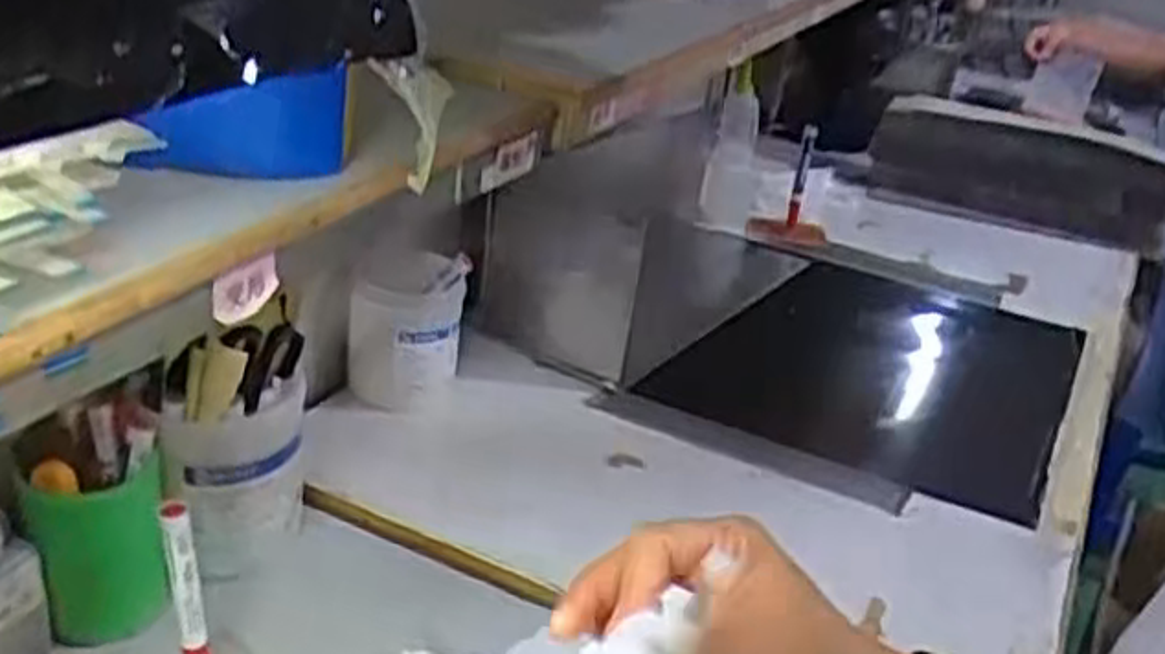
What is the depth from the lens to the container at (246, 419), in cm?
83.0
